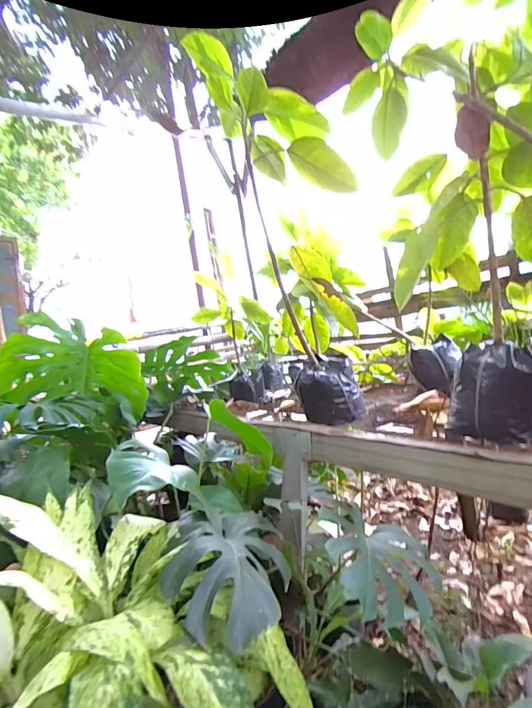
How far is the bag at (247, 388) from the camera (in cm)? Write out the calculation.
Endpoints: (229, 386), (264, 386)
Physical span ≈ 15.8 cm
Apparent span = 264 − 229 = 35 px
Focal length ≈ 380 px
Distance = focal length × physical span ÷ apparent span = 380 × 15.8 ÷ 35 = 171.5 cm
